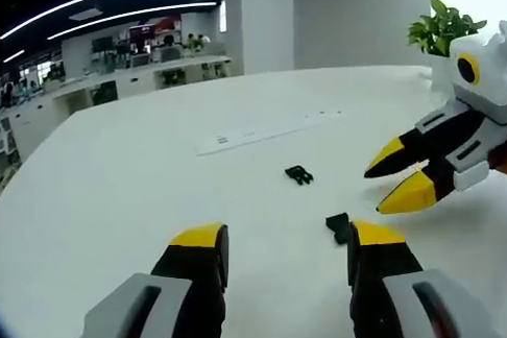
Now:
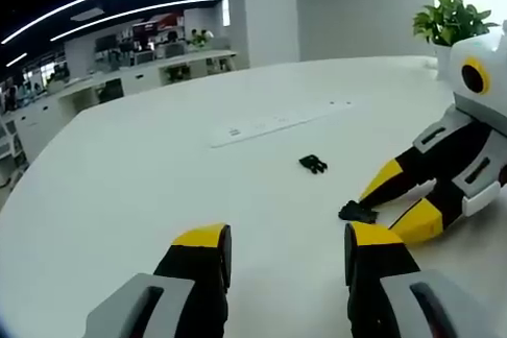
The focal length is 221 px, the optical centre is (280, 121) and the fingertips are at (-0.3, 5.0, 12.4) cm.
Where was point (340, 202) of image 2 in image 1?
[328, 212]
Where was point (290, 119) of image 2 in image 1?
[281, 128]
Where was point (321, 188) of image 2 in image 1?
[308, 199]
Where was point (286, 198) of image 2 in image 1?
[272, 208]
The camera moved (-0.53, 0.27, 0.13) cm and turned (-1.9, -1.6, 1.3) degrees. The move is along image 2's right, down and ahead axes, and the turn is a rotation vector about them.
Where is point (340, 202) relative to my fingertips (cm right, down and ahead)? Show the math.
Match in image 1: (328, 212)
Lens distortion: small
With the camera's turn undone = (328, 212) rotated by (1.9, 1.6, -1.3) degrees = (336, 203)
Disparity in x = 336 − 340 = -4 px, too small to triangulate
Depth by eye ≈ 17.5 cm
Right of the camera ≈ 5.1 cm
Down from the camera ≈ 6.9 cm
Offset = (right, down, depth) − fingertips = (5.1, 6.9, 17.5) − (-0.3, 5.0, 12.4) = (5.4, 1.9, 5.1) cm
Between the fingers? no
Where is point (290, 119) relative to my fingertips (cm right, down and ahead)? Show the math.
Match in image 1: (281, 128)
Lens distortion: small
With the camera's turn undone = (281, 128) rotated by (1.9, 1.6, -1.3) degrees = (287, 121)
Disparity in x = 287 − 290 = -3 px, too small to triangulate
Depth by eye ≈ 35.0 cm
Right of the camera = (x − centre x) × depth ÷ focal length = (290 − 280) × 35.0 ÷ 221 = 1.6 cm
Down from the camera = (y − centre y) × depth ÷ focal length = (119 − 121) × 35.0 ÷ 221 = -0.3 cm
Offset = (right, down, depth) − fingertips = (1.6, -0.3, 35.0) − (-0.3, 5.0, 12.4) = (1.9, -5.3, 22.6) cm
Between the fingers? no
